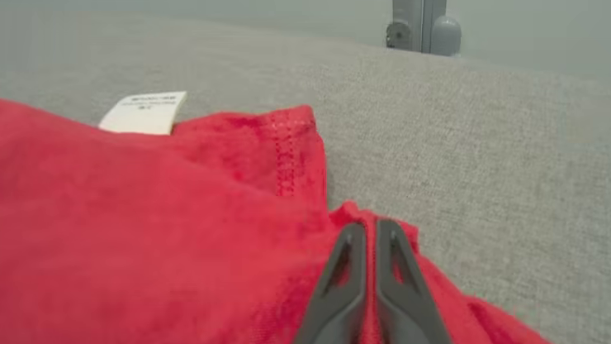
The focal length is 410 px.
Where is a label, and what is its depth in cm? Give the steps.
Location: (144, 112)
Edges: (106, 113), (176, 113)
Size in the image = 176 − 106 = 70 px
True size ≈ 2.8 cm
Distance from the camera = focal length × true size ÷ size in the image = 410 × 2.8 ÷ 70 = 16.4 cm
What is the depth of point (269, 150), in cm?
15.2
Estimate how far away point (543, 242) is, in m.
0.140
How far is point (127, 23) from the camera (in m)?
0.304
